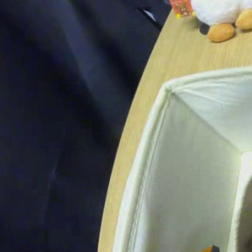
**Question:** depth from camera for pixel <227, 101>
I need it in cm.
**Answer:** About 20.1 cm.

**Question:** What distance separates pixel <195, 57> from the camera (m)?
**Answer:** Pixel <195, 57> sits about 0.478 m away.

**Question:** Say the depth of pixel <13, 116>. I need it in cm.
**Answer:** It's about 72.3 cm away.

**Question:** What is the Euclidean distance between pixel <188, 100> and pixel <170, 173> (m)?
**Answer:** roughly 0.067 m

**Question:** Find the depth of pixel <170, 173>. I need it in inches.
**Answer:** Around 8.1 in.

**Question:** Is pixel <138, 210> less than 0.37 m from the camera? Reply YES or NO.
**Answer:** YES

